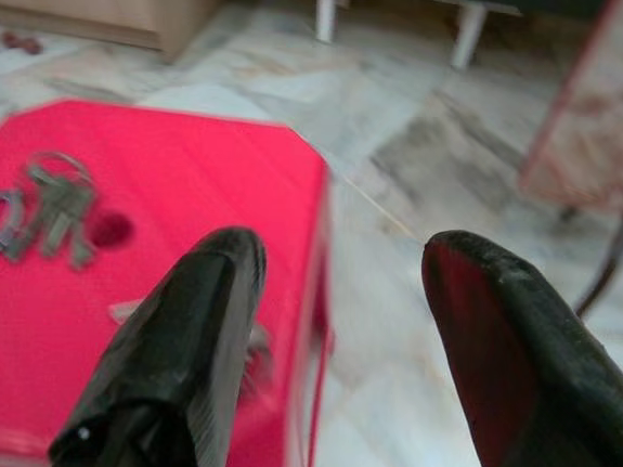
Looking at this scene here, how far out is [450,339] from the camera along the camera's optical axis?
0.087 m

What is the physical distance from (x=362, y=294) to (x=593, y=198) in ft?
1.246

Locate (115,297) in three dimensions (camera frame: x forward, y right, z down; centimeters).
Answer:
(25.0, -11.2, 3.6)

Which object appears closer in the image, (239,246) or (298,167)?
(239,246)

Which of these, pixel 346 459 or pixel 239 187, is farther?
pixel 346 459

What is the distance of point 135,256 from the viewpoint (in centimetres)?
26.8

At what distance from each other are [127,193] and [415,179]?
74.4 cm

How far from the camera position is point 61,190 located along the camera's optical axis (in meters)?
0.287

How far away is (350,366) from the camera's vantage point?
2.244ft

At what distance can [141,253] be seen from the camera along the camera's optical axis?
0.270 m

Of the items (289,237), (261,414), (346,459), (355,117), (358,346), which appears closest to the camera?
(261,414)

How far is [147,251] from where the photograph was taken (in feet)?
0.890

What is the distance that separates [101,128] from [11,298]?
152mm

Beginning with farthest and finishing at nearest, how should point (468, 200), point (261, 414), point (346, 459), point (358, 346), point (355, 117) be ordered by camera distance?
point (355, 117) > point (468, 200) > point (358, 346) > point (346, 459) > point (261, 414)

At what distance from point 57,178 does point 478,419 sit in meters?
0.302

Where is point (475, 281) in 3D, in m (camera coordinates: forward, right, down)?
(0.075, 0.028, 0.008)

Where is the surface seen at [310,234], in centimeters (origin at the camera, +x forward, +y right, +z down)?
(29.5, -0.1, 0.1)

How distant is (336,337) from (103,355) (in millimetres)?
672

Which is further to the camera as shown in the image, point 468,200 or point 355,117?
point 355,117

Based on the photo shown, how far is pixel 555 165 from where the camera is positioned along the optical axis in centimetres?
56.0

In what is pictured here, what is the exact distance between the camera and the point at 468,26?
3.707 ft

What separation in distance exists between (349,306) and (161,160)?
49.6cm

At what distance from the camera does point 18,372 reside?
0.223 meters
